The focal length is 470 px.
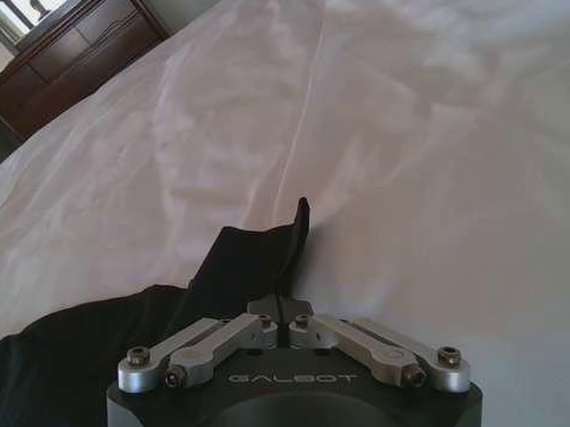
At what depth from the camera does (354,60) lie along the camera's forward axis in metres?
0.44

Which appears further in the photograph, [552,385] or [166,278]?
[166,278]

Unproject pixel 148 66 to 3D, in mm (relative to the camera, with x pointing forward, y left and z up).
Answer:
(1089, 328, 354)

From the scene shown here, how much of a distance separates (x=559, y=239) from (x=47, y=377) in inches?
13.33

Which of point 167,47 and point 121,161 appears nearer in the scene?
point 121,161

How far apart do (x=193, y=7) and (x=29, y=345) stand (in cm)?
313.8

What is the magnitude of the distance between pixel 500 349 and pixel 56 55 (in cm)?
300.1

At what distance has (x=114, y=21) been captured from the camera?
8.559 feet

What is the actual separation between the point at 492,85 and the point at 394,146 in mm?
69

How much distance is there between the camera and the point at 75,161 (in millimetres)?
789

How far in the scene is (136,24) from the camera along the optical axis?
2.64 metres

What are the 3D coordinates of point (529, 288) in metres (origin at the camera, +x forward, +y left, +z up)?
(0.180, -0.091, -0.028)

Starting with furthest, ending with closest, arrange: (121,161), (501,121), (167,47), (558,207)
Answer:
(167,47), (121,161), (501,121), (558,207)

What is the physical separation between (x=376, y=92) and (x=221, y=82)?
0.28 m

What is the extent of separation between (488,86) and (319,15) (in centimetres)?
34.7

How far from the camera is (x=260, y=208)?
352mm

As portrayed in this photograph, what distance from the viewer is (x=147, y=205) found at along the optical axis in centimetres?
47.1

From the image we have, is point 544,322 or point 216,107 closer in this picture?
point 544,322

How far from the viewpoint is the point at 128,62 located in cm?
273.5

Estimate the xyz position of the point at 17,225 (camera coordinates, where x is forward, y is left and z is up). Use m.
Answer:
(0.708, 0.425, -0.019)

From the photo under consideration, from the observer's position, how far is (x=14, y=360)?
1.225 feet

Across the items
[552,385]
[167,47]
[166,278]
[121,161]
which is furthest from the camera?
[167,47]

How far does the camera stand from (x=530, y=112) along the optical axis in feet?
0.83
